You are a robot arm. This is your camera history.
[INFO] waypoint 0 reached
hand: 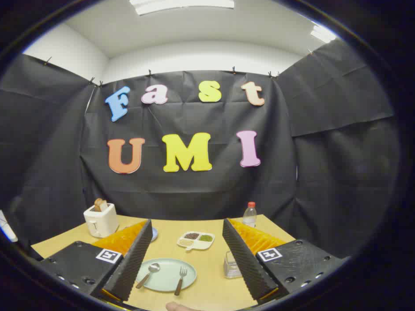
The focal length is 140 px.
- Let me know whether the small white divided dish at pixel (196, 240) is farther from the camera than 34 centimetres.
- yes
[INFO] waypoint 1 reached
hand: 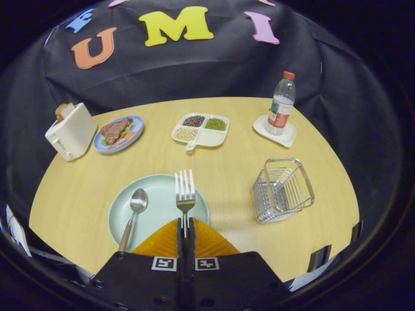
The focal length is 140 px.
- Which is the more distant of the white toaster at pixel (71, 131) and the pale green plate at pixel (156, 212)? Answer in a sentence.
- Between the white toaster at pixel (71, 131) and the pale green plate at pixel (156, 212), the one lying at greater depth is the white toaster.
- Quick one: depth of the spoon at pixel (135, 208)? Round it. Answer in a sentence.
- From the lens, the spoon at pixel (135, 208) is about 24 centimetres away.
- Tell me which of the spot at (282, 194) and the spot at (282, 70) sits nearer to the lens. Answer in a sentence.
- The nearer to the camera, of the spot at (282, 194) and the spot at (282, 70), is the spot at (282, 194).
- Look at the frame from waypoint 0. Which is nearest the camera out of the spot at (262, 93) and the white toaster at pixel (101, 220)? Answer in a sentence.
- Between the spot at (262, 93) and the white toaster at pixel (101, 220), the lens is nearest to the white toaster at pixel (101, 220).
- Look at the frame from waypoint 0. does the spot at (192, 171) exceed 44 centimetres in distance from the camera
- yes
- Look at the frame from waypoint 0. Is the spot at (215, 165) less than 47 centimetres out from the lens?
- no
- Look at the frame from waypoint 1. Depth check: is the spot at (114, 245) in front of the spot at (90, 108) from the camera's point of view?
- yes
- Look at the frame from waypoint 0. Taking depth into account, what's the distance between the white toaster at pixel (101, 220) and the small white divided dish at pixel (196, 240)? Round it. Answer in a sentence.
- A string stretched from the white toaster at pixel (101, 220) to the small white divided dish at pixel (196, 240) would measure 45 centimetres.
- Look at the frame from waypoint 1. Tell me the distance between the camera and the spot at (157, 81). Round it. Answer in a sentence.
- The spot at (157, 81) lies at roughly 64 centimetres from the camera.
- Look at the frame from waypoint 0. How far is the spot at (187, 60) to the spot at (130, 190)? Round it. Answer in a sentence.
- A straight line from the spot at (187, 60) to the spot at (130, 190) would be 152 centimetres long.
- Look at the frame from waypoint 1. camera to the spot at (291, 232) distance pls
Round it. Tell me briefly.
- The depth at the spot at (291, 232) is 20 centimetres.
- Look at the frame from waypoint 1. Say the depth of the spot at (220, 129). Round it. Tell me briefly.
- The spot at (220, 129) is at a depth of 42 centimetres.
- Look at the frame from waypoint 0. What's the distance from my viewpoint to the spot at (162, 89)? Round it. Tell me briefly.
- The spot at (162, 89) is at a depth of 105 centimetres.
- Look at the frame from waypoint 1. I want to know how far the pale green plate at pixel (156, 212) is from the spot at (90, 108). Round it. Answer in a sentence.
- The distance from the pale green plate at pixel (156, 212) to the spot at (90, 108) is 87 centimetres.
